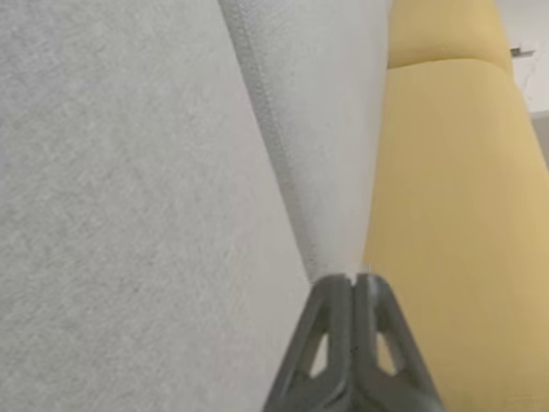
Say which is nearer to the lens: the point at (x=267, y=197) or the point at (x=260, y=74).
The point at (x=267, y=197).

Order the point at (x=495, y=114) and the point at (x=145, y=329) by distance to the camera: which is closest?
The point at (x=145, y=329).

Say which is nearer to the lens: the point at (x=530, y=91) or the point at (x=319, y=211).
The point at (x=319, y=211).

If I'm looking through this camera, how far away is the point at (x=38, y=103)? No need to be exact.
208 millimetres.

